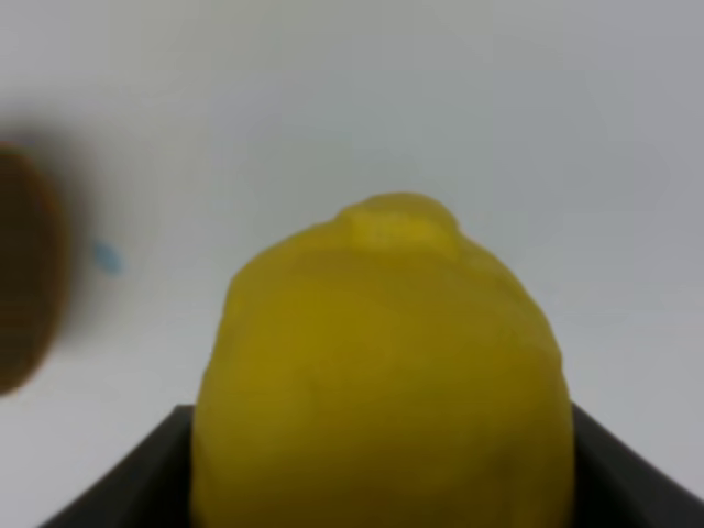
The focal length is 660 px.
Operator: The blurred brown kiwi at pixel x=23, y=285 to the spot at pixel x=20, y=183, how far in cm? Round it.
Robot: 3 cm
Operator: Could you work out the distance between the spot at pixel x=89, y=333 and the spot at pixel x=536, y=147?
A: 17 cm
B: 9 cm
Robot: A
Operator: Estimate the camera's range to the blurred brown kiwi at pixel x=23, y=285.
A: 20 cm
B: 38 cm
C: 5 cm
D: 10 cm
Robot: A
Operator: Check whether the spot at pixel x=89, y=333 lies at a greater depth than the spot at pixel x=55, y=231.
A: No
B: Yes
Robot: B
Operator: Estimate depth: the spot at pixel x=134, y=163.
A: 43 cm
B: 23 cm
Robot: B
